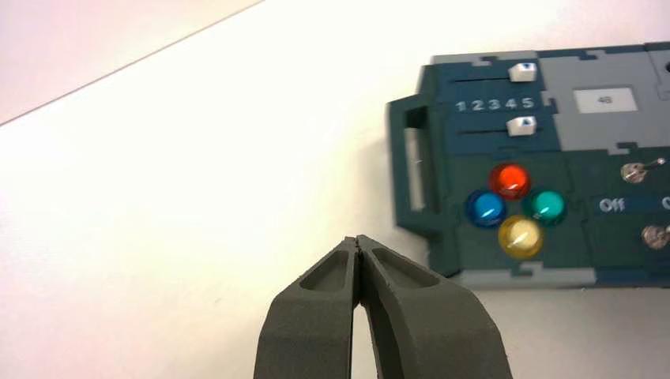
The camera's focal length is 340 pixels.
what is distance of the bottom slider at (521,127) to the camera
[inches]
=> Approximately 11.3in.
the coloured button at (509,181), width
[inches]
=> Somewhere near 1.2in.
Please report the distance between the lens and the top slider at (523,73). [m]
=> It's 0.307m away.
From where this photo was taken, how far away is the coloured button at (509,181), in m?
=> 0.278m.
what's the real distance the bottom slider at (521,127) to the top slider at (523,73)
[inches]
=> Best guess: 2.3in.
